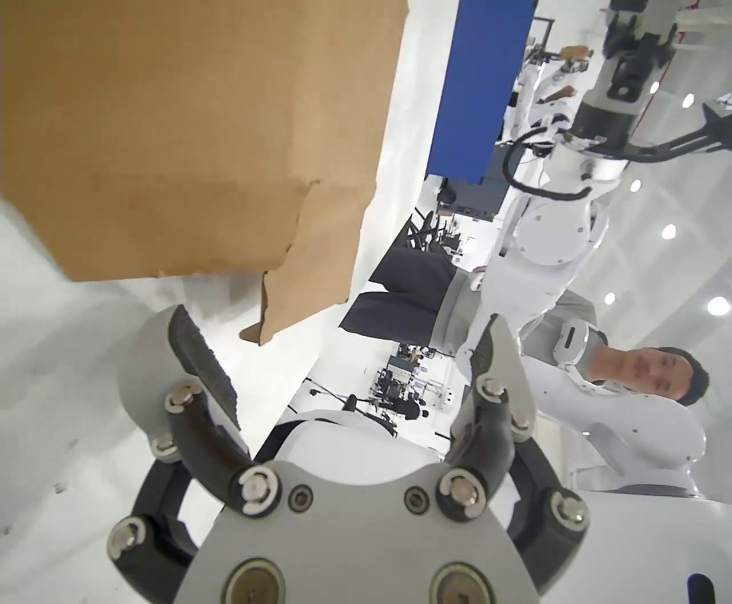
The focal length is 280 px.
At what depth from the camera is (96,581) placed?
0.361 feet

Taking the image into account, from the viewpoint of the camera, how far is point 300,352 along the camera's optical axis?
25.7cm

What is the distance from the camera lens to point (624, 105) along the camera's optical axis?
21.6cm

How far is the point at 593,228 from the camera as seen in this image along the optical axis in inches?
11.94

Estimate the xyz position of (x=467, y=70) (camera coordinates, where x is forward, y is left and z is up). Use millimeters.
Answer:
(974, -417, 892)

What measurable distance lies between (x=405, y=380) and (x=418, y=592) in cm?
712.8

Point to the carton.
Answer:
[189, 138]

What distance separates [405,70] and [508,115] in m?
2.20

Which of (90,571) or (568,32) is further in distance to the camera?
(568,32)

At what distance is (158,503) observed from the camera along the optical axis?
0.07m

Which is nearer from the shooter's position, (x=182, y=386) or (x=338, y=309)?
(x=182, y=386)

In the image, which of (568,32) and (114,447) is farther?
(568,32)

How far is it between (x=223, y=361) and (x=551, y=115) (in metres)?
2.47

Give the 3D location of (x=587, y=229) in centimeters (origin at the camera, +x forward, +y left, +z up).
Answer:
(29.1, -25.6, 8.8)

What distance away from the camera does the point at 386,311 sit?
1.01m

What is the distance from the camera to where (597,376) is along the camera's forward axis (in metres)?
0.82

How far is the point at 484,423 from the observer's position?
3.04 inches

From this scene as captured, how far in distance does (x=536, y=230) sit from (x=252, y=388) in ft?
1.15
